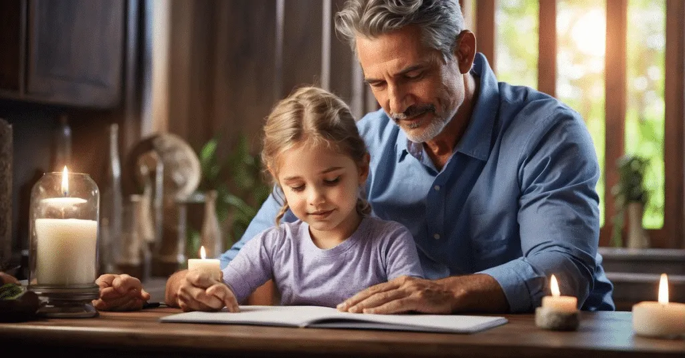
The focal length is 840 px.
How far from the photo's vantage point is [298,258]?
70.9 inches

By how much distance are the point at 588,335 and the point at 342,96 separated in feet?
9.58

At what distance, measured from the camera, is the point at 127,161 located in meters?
3.64

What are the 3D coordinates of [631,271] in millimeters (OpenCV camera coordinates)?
(1397, 448, 4039)

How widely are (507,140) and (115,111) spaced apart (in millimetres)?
2183

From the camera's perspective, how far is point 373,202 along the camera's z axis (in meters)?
2.12

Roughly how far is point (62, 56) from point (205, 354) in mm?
2259

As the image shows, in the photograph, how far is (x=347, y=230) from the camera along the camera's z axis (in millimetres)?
1814

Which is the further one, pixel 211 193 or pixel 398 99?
pixel 211 193

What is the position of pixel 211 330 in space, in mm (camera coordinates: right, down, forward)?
(-188, 218, 1201)

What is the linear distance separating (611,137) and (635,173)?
0.87 ft

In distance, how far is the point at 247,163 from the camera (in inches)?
159

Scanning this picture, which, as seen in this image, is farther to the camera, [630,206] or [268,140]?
[630,206]

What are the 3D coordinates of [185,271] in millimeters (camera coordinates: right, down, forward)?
(-313, 185, 1667)

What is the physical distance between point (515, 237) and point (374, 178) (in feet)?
1.31

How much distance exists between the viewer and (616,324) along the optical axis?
4.39 ft

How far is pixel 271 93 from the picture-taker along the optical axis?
165 inches

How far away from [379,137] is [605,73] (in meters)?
2.42

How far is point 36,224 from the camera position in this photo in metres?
1.40

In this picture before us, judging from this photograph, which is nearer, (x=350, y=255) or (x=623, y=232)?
(x=350, y=255)

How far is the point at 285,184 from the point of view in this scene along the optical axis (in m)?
1.75
